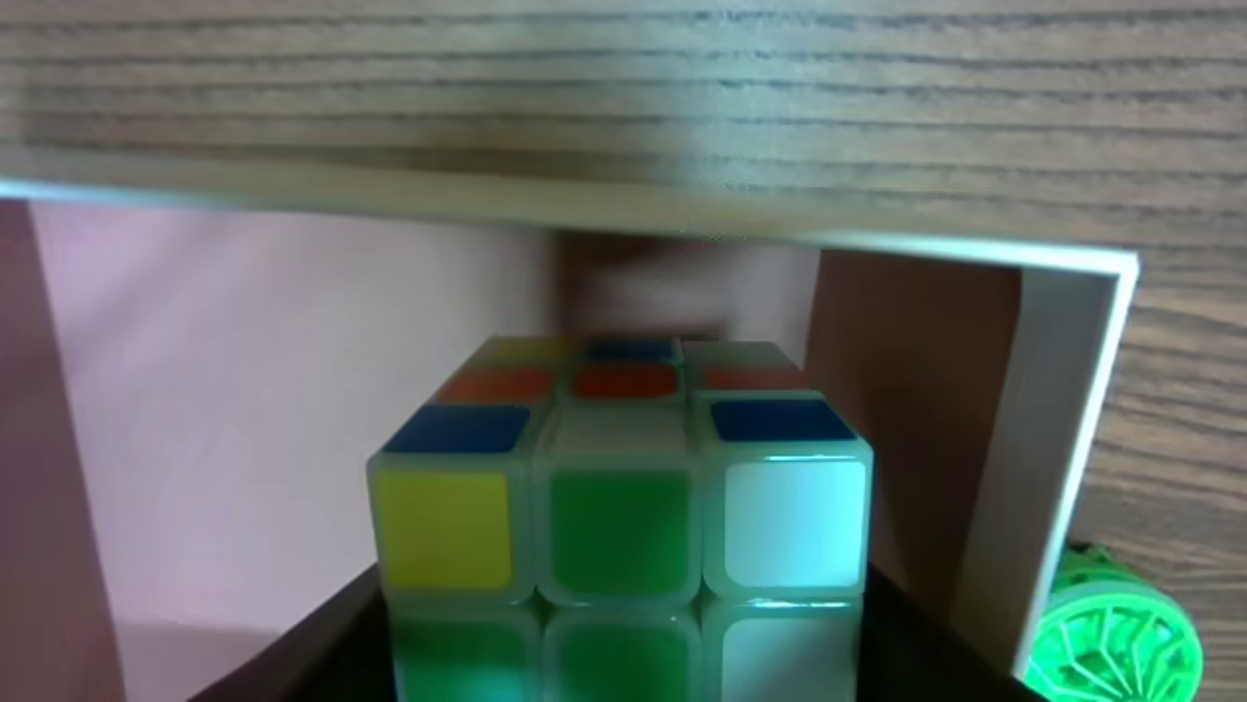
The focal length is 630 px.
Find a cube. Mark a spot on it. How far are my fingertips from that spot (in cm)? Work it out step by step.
Where the fingertips would meet: pixel (616, 580), depth: about 9.5 cm
Cube: pixel (790, 461), depth: about 6.8 cm
Forward = object depth - fingertip depth = 6.8 - 9.5 = -2.7 cm
Right of the fingertips: about 1.9 cm
Down from the fingertips: about -2.3 cm
Distance = sqrt(forward^2 + right^2 + down^2) = sqrt((-2.7)^2 + 1.9^2 + (-2.3)^2) = 4.0 cm
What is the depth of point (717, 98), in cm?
14.2
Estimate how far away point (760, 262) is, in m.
0.151
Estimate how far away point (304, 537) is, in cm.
17.3
